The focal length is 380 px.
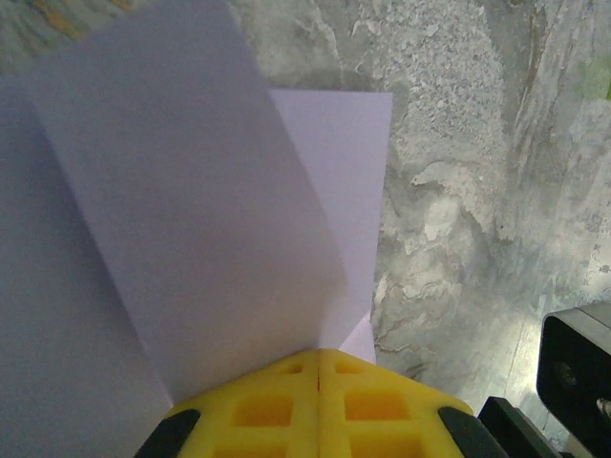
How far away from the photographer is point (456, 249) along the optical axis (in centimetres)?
14.5

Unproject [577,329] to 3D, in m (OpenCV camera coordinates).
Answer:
(0.093, 0.035, 0.129)

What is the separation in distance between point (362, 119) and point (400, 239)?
42 mm

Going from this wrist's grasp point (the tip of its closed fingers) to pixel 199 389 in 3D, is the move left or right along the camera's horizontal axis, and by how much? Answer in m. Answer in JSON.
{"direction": "left", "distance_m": 0.022}

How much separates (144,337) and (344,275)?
0.048 meters

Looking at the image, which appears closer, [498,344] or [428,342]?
[428,342]

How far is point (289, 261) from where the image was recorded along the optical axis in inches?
2.97

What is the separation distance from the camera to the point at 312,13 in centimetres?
6.8

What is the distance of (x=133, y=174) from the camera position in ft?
0.166

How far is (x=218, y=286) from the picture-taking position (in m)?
0.065

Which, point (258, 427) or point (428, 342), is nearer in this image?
point (258, 427)

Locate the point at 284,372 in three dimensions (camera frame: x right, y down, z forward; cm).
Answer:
(-0.5, 3.0, 7.8)

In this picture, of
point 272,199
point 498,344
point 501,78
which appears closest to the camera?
point 272,199

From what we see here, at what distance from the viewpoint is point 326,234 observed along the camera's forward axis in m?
0.082

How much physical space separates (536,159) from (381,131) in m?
0.143

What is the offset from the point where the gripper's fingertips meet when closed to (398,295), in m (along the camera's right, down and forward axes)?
(0.027, -0.014, 0.027)

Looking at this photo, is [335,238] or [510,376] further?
[510,376]

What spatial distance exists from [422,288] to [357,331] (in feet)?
0.125

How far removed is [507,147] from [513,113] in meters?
0.014

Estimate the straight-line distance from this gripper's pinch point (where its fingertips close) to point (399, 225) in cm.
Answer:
4.7

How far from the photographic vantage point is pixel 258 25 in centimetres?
6.1

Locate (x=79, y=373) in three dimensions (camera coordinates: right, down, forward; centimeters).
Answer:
(-3.4, 2.1, 5.4)

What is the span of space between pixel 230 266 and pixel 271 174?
0.059 feet

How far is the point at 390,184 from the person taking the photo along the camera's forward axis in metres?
0.101

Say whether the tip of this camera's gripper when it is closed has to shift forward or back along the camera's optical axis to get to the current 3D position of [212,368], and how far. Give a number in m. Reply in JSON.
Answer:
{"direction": "back", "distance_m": 0.024}

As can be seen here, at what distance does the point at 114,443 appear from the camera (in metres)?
0.061

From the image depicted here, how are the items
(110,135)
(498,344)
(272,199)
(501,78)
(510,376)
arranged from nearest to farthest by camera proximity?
(110,135) → (272,199) → (501,78) → (498,344) → (510,376)
